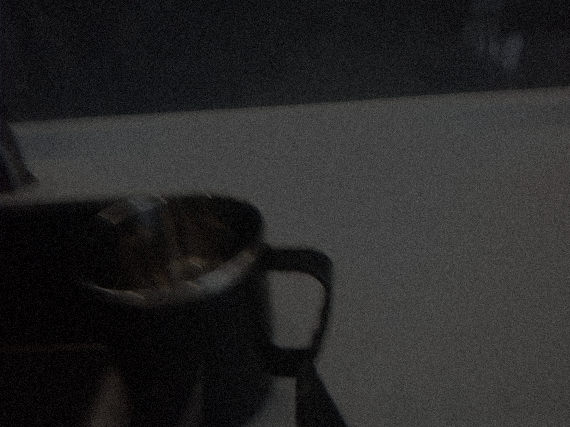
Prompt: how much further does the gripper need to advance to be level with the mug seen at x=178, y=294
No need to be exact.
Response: 2 inches from the fingertips.

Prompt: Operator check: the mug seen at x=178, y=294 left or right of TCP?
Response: Left.

